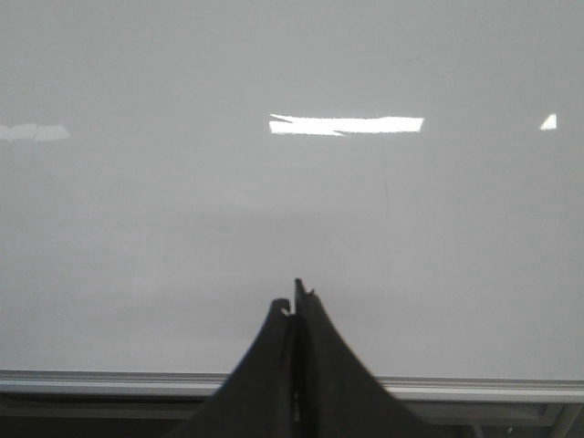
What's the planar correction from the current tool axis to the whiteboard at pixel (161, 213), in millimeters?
Left 104 mm; down 56 mm
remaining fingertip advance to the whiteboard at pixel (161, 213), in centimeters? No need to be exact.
23 cm
